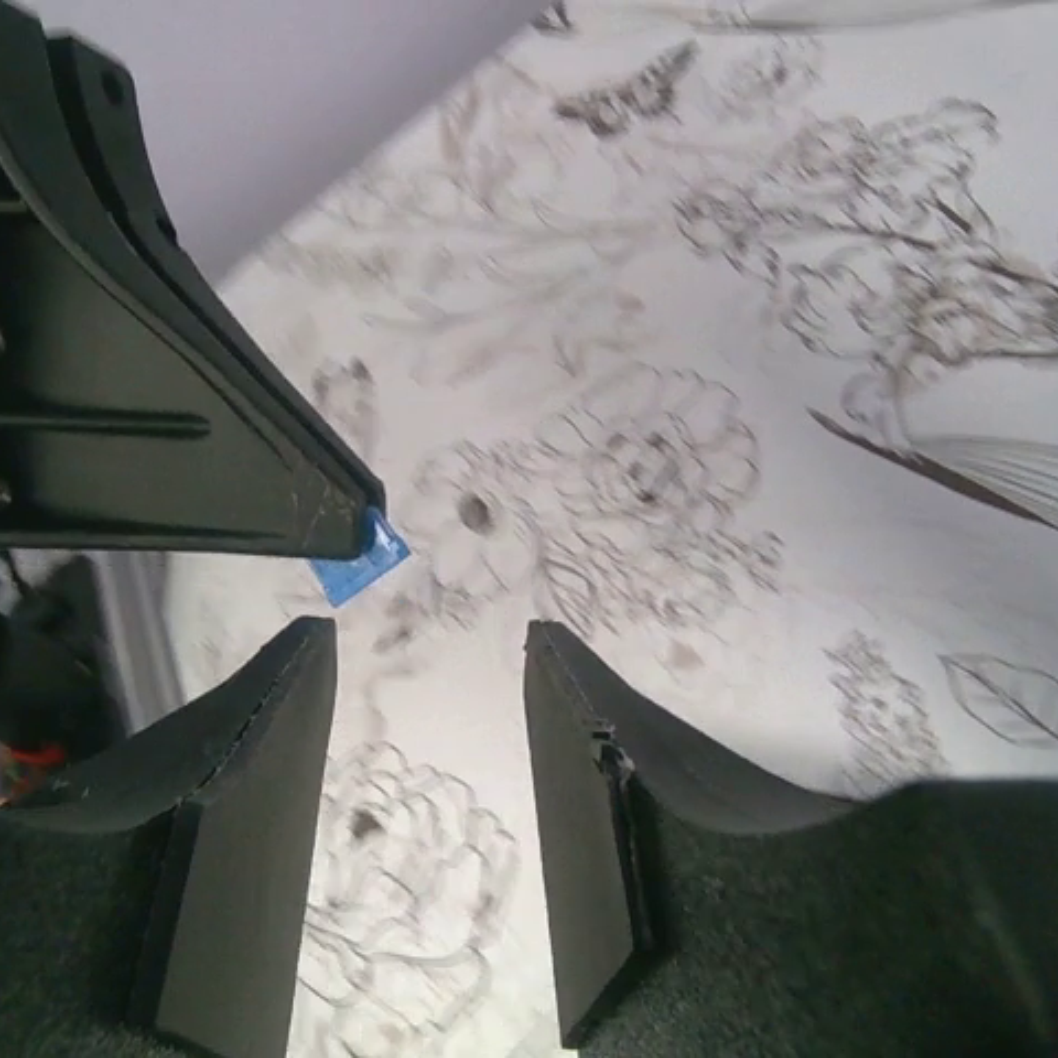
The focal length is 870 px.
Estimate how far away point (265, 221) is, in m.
0.66
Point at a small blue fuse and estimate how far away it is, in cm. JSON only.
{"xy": [342, 583], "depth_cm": 16.8}
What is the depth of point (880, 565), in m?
0.32
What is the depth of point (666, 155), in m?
0.48
